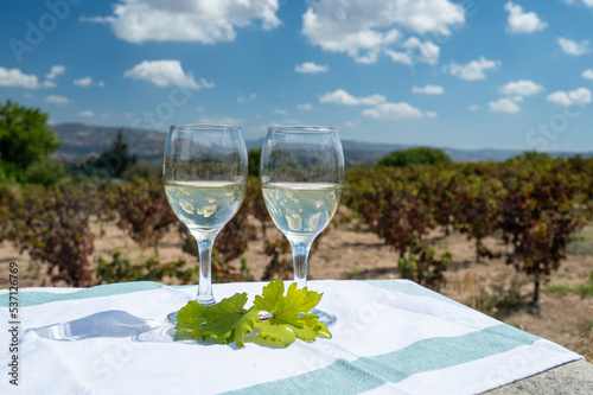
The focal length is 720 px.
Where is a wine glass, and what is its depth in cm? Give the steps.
Location: (303, 188)
Endpoints: (300, 126), (324, 323)
Size in the image = sqrt((324 - 300)^2 + (323 - 126)^2) = 198 px
True size ≈ 19.9 cm
Distance = focal length * true size / size in the image = 720 * 19.9 / 198 = 72.4 cm
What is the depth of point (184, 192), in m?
0.719
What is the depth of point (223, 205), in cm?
72.5
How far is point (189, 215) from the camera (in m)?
0.727
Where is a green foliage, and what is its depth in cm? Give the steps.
Location: (247, 320)
Endpoints: (177, 323), (316, 316)
Size in the image = sqrt((316 - 177)^2 + (323 - 316)^2) = 139 px
True size ≈ 13.0 cm
Distance = focal length * true size / size in the image = 720 * 13.0 / 139 = 67.3 cm
